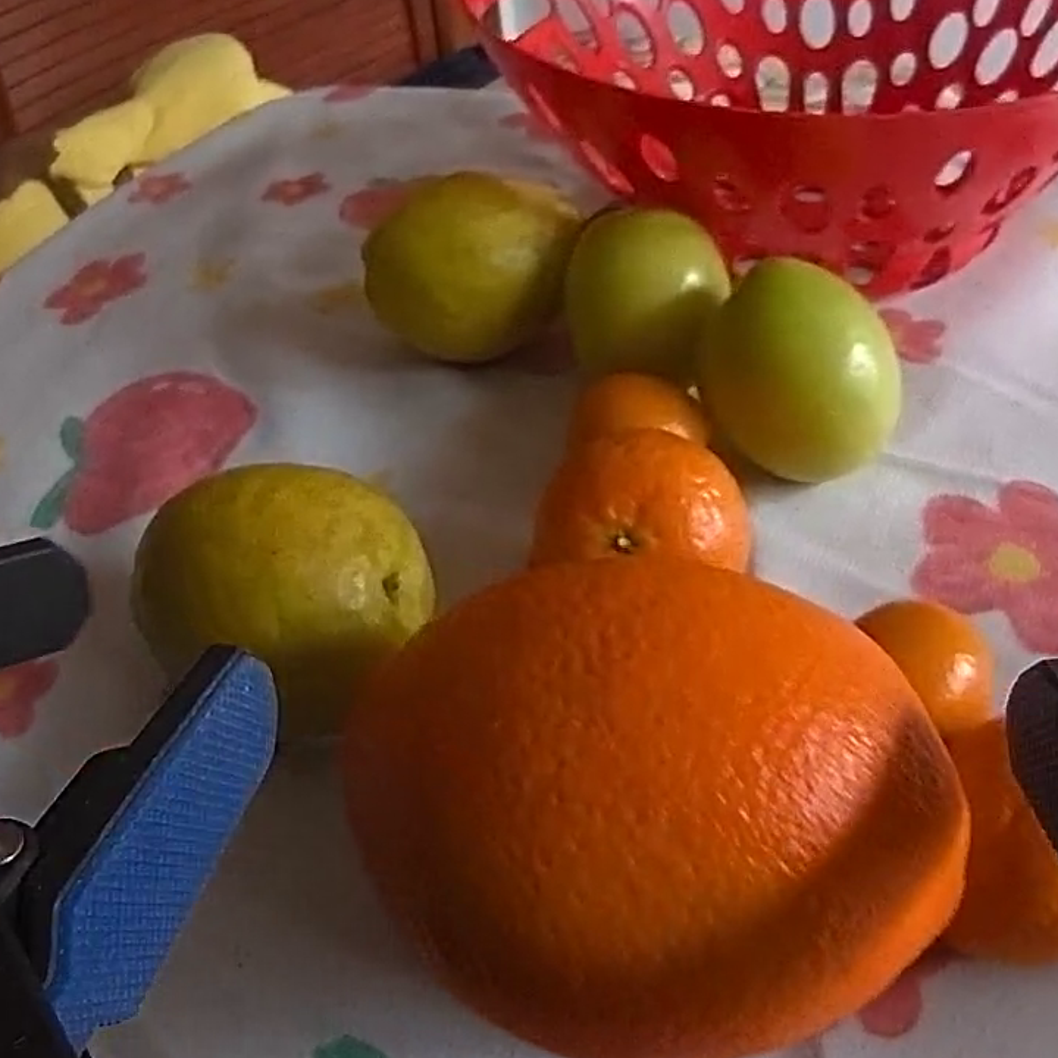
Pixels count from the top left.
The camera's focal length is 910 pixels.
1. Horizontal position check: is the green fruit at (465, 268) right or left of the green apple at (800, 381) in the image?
Left
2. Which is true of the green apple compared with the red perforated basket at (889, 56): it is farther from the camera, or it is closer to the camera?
Closer
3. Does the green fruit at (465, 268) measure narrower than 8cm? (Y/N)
Y
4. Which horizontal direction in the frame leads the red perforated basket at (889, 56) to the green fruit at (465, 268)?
Left
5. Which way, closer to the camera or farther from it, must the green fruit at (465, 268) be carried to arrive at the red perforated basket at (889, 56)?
Farther
